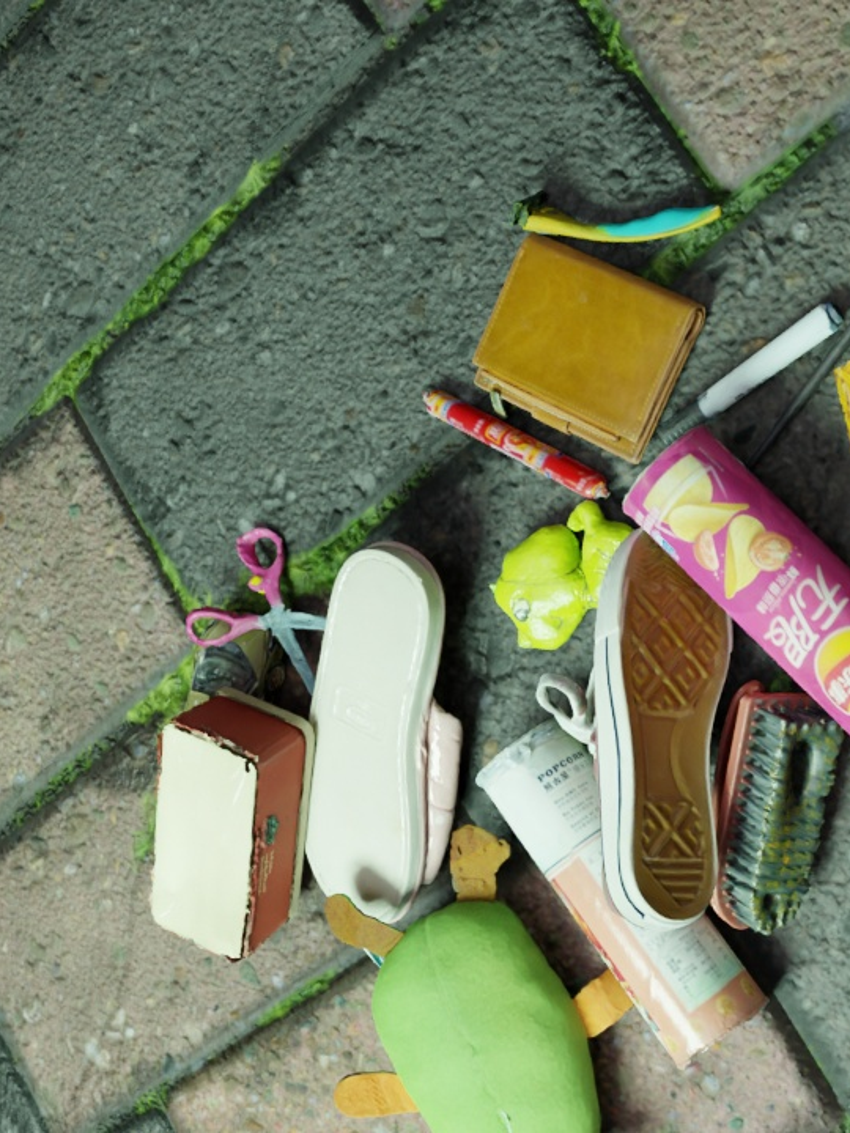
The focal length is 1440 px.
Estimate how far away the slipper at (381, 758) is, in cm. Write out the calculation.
Edge pixels: (393, 541), (376, 919)
True size across the view ≈ 25.4 cm
Apparent size = sqrt((393 - 376)^2 + (919 - 541)^2) = 378 px
Distance from the camera = focal length * true size / apparent size = 1440 * 25.4 / 378 = 96.8 cm
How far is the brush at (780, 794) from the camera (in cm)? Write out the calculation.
Edge pixels: (794, 692), (738, 929)
True size across the view ≈ 14.4 cm
Apparent size = sqrt((794 - 738)^2 + (929 - 692)^2) = 244 px
Distance from the camera = focal length * true size / apparent size = 1440 * 14.4 / 244 = 85.0 cm
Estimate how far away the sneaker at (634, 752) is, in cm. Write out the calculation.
Edge pixels: (647, 535), (624, 918)
True size across the view ≈ 22.8 cm
Apparent size = sqrt((647 - 624)^2 + (918 - 535)^2) = 384 px
Distance from the camera = focal length * true size / apparent size = 1440 * 22.8 / 384 = 85.5 cm
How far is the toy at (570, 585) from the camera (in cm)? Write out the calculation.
Edge pixels: (616, 521), (519, 647)
True size across the view ≈ 10.1 cm
Apparent size = sqrt((616 - 519)^2 + (647 - 521)^2) = 159 px
Distance from the camera = focal length * true size / apparent size = 1440 * 10.1 / 159 = 91.5 cm
